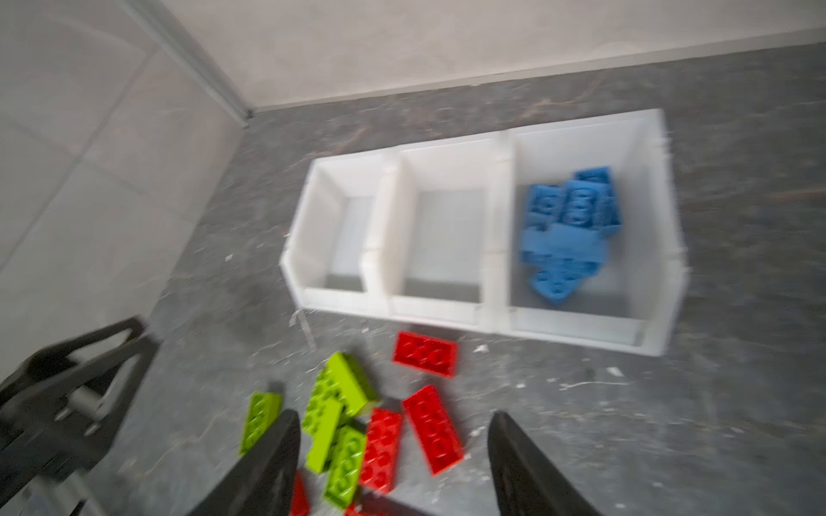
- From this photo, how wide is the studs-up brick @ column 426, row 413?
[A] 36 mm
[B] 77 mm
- A
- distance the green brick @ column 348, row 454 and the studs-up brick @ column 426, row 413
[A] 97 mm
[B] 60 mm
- A
